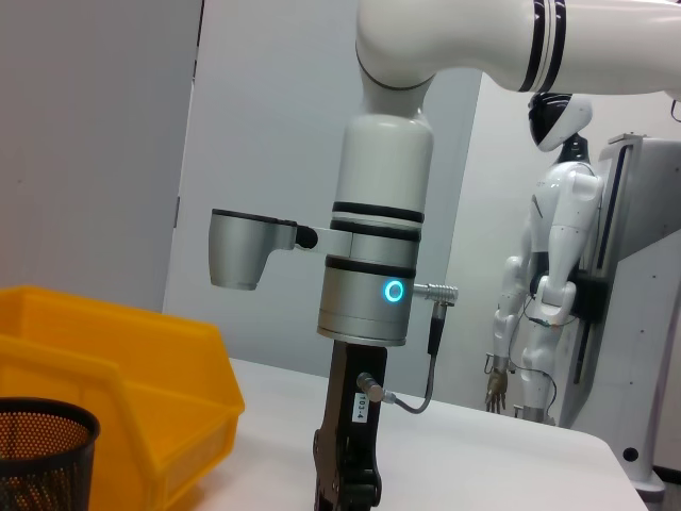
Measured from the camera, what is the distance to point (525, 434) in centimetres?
74.8

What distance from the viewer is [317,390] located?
0.790m

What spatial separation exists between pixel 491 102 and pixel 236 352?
2023 mm

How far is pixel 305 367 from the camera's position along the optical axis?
0.940 m

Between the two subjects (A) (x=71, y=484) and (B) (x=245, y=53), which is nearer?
(A) (x=71, y=484)

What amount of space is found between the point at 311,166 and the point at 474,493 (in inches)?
19.39

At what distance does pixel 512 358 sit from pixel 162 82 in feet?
6.213

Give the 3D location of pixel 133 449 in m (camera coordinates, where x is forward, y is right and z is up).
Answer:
(0.401, -0.123, -0.118)

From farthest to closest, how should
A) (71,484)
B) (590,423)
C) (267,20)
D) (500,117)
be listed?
(500,117), (590,423), (267,20), (71,484)

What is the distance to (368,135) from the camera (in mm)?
432

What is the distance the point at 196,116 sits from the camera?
883mm

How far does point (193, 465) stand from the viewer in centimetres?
45.6

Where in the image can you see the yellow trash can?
[118,363]

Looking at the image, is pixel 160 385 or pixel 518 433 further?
pixel 518 433

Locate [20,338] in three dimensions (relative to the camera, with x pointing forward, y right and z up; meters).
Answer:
(0.564, -0.270, -0.069)

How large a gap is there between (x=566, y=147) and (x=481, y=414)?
1476 millimetres

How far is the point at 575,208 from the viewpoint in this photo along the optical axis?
184.6 cm

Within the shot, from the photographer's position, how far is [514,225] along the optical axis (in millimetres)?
2648
